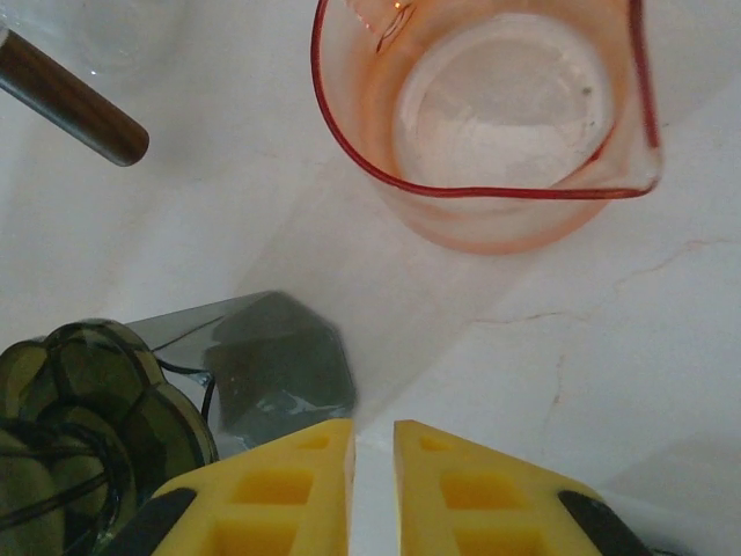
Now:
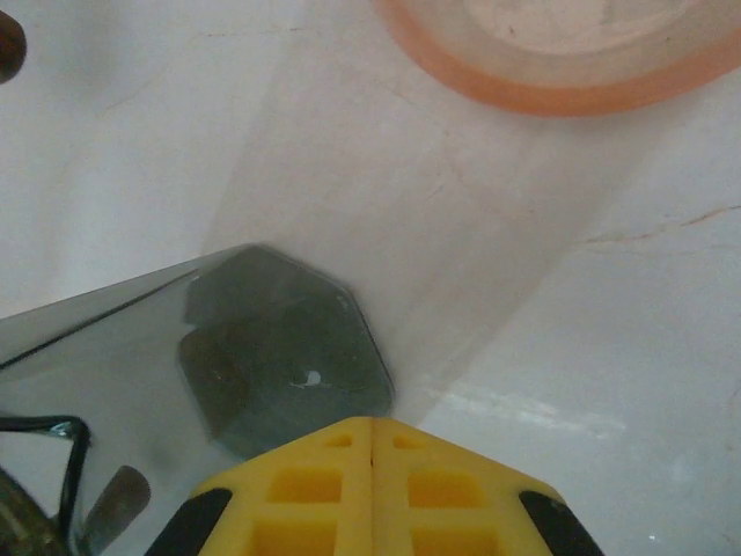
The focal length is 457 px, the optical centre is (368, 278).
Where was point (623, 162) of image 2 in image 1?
[501, 279]
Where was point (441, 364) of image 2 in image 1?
[386, 386]
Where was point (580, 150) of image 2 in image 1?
[479, 268]
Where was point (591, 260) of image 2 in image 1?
[480, 333]
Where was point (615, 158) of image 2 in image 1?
[497, 276]
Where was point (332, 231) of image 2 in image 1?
[327, 291]
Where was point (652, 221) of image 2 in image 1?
[514, 315]
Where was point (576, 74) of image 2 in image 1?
[480, 226]
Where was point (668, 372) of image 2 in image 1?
[517, 405]
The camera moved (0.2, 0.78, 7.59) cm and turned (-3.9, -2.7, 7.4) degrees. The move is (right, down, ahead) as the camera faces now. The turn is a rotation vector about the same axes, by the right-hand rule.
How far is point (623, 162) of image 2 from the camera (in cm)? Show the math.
Match in image 1: (501, 279)
Lens distortion: small
Without the rotation = (501, 279) rotated by (3.9, 2.7, -7.4) degrees = (522, 229)
Shift in x = 522 − 623 = -101 px
Pixels from centre = 522 − 368 = 154 px
Depth = (focal length × move right − pixels from centre × move ahead) ÷ shift = (457 × 0.2 − 154 × 7.59) ÷ (-101) = (91.4 − 1168.86) ÷ (-101) = -1077.46 ÷ (-101) = 10.7 cm
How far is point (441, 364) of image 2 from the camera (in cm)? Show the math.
Match in image 1: (386, 386)
Lens distortion: small
Without the rotation = (386, 386) rotated by (3.9, 2.7, -7.4) degrees = (419, 349)
Shift in x = 419 − 441 = -22 px
Pixels from centre = 419 − 368 = 51 px
Depth = (focal length × move right − pixels from centre × move ahead) ÷ shift = (457 × 0.2 − 51 × 7.59) ÷ (-22) = (91.4 − 387.09) ÷ (-22) = -295.69 ÷ (-22) = 13.4 cm
